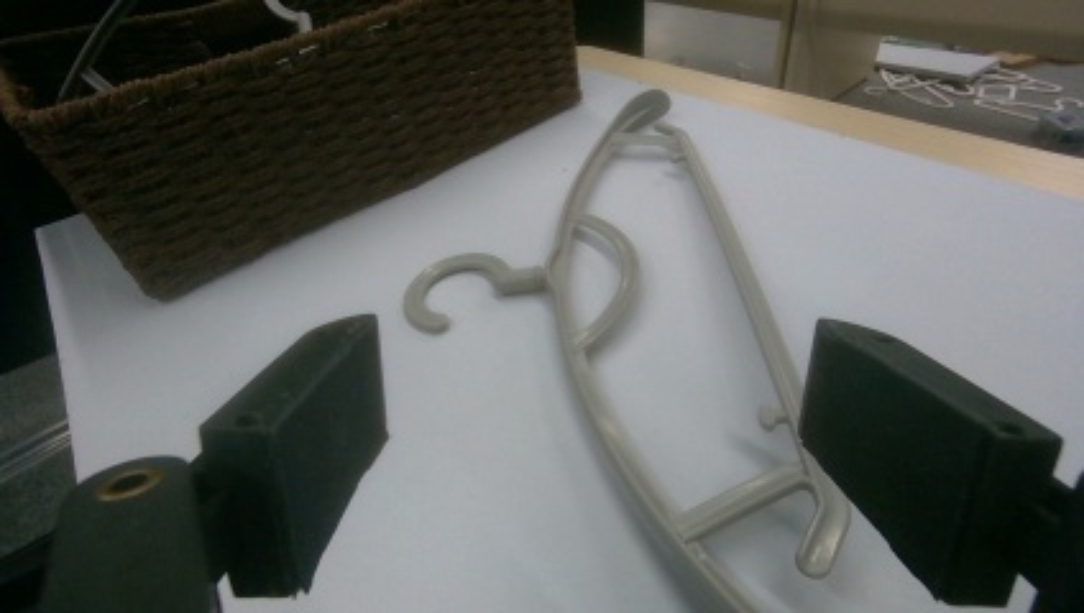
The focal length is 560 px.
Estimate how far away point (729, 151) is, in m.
0.404
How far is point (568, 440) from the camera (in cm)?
23.9
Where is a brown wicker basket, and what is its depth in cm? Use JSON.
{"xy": [264, 126], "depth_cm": 34.4}
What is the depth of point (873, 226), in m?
0.320
